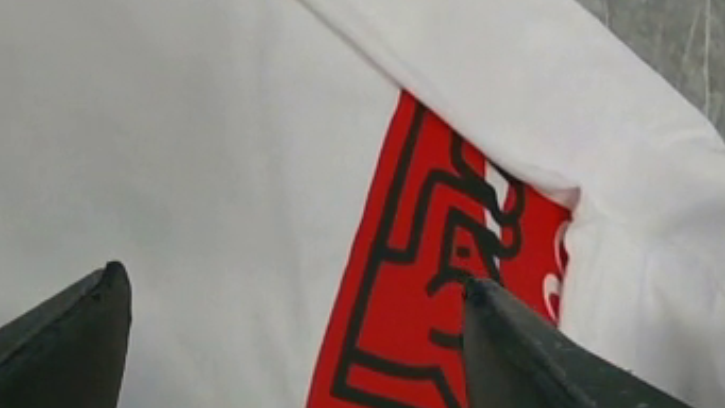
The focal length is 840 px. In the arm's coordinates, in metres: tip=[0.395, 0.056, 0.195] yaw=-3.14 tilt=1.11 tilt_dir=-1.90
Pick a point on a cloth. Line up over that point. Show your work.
Cloth: at (171, 24)
Spot straight below the gripper: (42, 294)
Gap right in the picture ≈ 0.043 m
Gap up in the picture ≈ 0.108 m
Picture right, in the arm's axes = (cos(yaw), sin(yaw)) = (cos(-3.14), sin(-3.14)) = (-1.000, -0.002)
Picture up, in the arm's axes = (-sin(yaw), cos(yaw)) = (0.002, -1.000)
Move = gap right × picture right + gap up × picture up = 0.043 × (-1.000, -0.002) + 0.108 × (0.002, -1.000) = (-0.043, -0.108) m
Goal = tip + move = (0.395, 0.056) + (-0.043, -0.108) = (0.352, -0.052) m
Length of the move = √((-0.043)² + (-0.108)²) = 0.116 m
Lined up before the move (within 0.02 m)? 0.116 ≥ 0.02, so no
